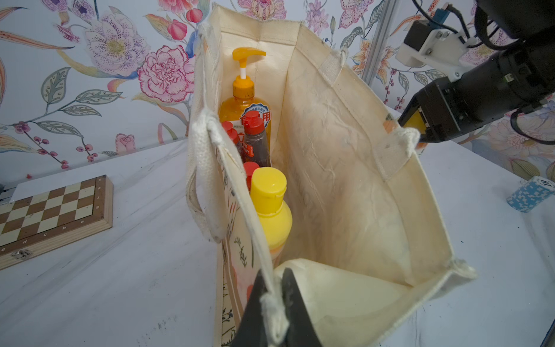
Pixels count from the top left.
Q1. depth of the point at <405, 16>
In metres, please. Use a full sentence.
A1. The point at <405, 16> sits 0.676 metres from the camera.

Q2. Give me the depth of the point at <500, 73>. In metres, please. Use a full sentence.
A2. Relative to the camera, the point at <500, 73> sits at a depth of 0.188 metres.

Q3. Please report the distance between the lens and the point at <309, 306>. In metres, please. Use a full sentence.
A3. The distance from the camera to the point at <309, 306> is 0.107 metres.

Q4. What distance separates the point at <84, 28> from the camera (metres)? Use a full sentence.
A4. The image puts the point at <84, 28> at a depth of 0.388 metres.

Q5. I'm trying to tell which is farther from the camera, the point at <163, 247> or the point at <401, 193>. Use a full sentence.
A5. Given the point at <163, 247> and the point at <401, 193>, the farther one from the lens is the point at <163, 247>.

